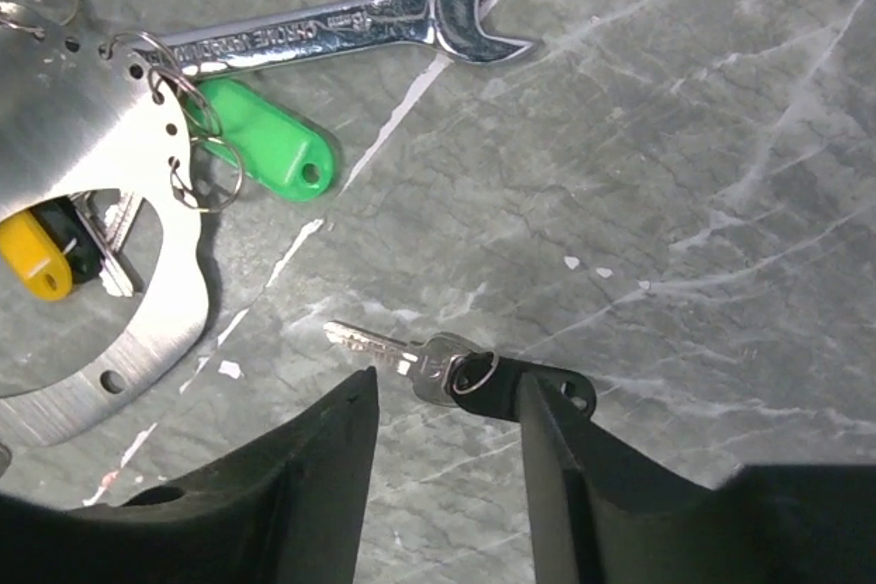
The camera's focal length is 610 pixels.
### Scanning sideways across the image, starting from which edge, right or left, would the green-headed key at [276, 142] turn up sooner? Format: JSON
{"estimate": "left"}

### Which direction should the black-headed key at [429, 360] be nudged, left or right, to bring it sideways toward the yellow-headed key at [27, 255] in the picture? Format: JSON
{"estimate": "left"}

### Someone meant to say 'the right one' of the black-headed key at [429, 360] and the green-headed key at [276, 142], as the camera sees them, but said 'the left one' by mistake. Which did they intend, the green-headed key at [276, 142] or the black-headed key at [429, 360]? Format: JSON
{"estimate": "the black-headed key"}

